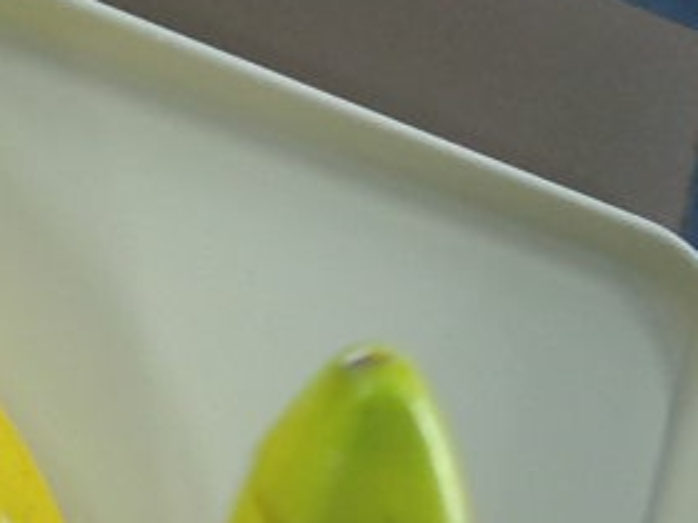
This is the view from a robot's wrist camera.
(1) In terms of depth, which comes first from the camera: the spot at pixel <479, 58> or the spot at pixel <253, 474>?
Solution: spot at pixel <253, 474>
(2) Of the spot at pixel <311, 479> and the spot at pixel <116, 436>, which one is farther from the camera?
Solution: spot at pixel <116, 436>
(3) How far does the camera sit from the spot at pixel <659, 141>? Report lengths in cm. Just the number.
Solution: 26.4
